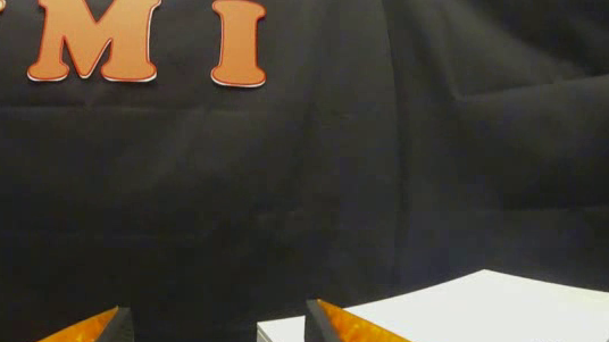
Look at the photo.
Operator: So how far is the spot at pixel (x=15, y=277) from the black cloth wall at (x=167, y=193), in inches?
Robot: ~29.3 inches
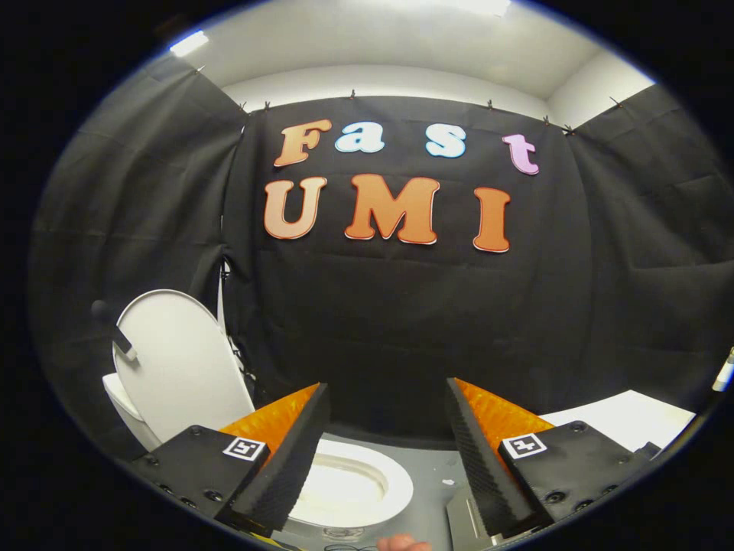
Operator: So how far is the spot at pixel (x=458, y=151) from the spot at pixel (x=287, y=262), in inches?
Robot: ~46.8 inches
